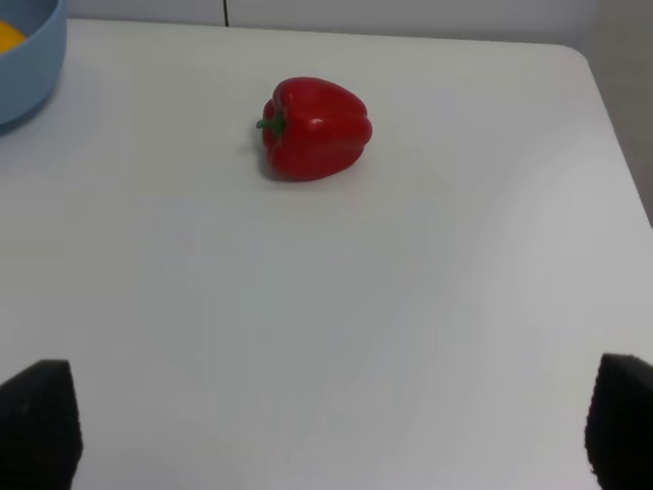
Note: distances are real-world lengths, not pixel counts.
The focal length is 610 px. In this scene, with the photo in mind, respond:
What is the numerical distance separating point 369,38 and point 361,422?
44.7 cm

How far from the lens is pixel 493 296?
0.467 meters

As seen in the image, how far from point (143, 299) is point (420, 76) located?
37.1 centimetres

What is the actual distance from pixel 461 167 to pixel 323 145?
137 mm

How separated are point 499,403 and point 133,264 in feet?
0.934

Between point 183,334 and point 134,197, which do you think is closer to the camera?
point 183,334

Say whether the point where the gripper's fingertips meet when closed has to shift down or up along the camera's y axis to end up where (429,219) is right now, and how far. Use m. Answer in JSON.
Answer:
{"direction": "up", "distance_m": 0.055}

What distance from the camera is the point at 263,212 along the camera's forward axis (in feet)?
1.682

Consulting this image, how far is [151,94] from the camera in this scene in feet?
1.987

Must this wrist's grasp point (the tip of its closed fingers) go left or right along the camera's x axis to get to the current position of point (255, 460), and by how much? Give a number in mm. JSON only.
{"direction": "left", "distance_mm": 47}

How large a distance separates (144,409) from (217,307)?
0.289 ft

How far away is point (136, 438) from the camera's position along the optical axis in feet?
1.272

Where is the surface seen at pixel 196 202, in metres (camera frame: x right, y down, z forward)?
(-0.107, -0.039, 0.516)

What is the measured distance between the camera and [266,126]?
516 mm

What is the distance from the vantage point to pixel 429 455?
1.270 feet

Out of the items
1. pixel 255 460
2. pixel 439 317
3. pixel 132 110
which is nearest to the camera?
pixel 255 460

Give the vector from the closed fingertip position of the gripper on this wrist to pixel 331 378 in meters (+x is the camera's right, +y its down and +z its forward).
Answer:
(0.000, 0.057, 0.299)

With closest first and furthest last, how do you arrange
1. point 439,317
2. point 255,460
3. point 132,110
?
point 255,460, point 439,317, point 132,110

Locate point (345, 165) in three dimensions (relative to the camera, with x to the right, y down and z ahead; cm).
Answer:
(1.9, -7.3, 53.8)

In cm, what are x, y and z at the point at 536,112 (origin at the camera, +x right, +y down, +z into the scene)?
(20.9, -13.4, 61.0)

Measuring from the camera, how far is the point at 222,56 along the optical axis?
64.9 centimetres

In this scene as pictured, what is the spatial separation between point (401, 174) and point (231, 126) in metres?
0.167

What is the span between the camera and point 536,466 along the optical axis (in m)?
0.386

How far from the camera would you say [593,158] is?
1.868 feet

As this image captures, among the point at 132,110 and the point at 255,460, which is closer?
the point at 255,460

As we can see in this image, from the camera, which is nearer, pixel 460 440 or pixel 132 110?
pixel 460 440

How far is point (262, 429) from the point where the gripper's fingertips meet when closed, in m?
0.290
